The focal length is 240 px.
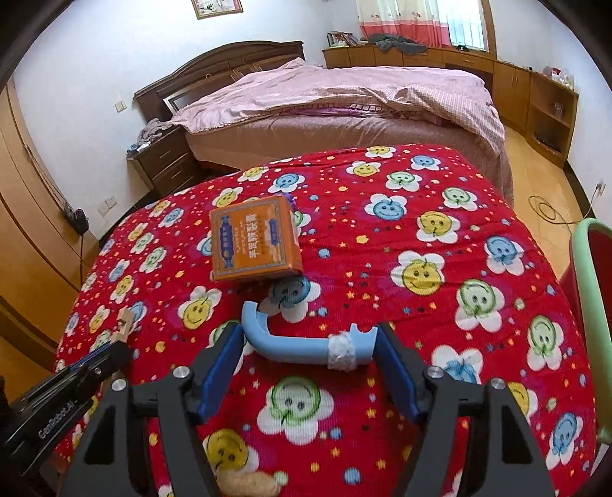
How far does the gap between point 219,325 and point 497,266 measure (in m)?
0.197

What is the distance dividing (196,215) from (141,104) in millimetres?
1923

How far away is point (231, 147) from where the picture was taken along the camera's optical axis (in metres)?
1.154

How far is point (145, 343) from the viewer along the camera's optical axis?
0.492ft

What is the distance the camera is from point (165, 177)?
1.392 metres

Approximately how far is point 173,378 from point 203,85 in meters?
2.278

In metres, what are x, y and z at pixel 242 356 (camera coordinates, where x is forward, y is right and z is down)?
(0.130, -0.038, 0.054)

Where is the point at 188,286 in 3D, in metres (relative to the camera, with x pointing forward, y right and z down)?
(0.179, -0.099, 0.017)

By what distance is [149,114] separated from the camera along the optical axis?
126.8cm

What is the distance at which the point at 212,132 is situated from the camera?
3.786ft

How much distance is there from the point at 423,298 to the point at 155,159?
5.832 feet

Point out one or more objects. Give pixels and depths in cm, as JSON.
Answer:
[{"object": "dark wooden bed", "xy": [344, 115], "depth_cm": 70.1}]

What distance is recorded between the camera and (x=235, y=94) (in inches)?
54.02

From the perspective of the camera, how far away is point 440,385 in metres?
0.061

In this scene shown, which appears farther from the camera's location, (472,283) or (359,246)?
(359,246)

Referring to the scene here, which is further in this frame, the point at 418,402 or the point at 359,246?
the point at 359,246

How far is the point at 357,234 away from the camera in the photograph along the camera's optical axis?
17.4cm

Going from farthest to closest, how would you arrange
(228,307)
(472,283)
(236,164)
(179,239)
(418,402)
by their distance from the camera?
(236,164)
(179,239)
(228,307)
(472,283)
(418,402)
